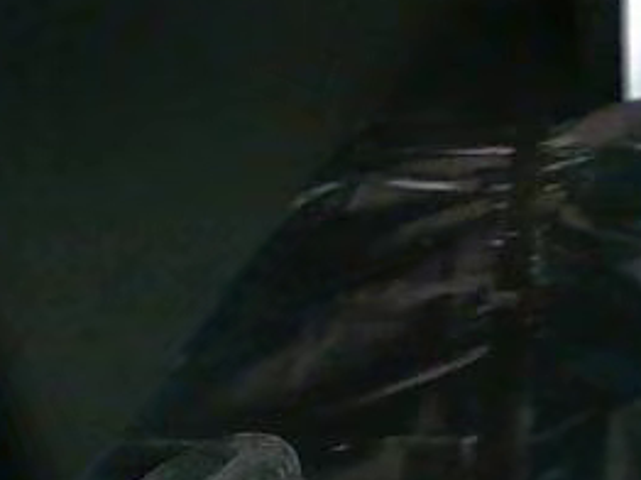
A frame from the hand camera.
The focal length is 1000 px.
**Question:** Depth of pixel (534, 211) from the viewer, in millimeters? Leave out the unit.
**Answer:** 492

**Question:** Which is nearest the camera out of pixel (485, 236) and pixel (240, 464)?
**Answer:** pixel (240, 464)

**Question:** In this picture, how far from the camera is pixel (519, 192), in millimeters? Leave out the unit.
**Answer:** 523

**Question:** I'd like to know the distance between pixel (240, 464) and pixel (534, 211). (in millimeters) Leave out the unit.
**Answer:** 419

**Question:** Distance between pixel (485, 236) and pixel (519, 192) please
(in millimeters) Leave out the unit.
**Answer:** 61

